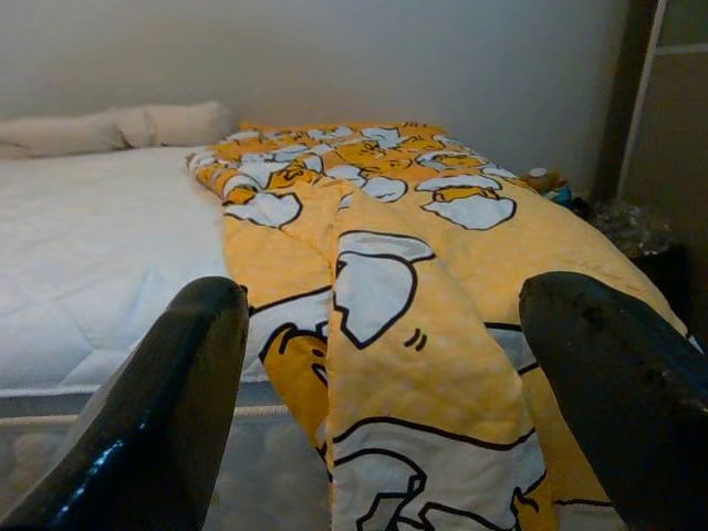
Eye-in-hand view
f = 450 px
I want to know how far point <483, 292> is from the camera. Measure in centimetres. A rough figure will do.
The camera is 45 centimetres from point <483, 292>.
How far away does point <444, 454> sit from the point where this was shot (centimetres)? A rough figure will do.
39 centimetres or so.
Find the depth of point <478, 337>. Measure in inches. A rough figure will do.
Close to 16 inches.
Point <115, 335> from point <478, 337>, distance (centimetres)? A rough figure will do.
Estimated: 37 centimetres.
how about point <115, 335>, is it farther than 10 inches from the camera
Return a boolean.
True
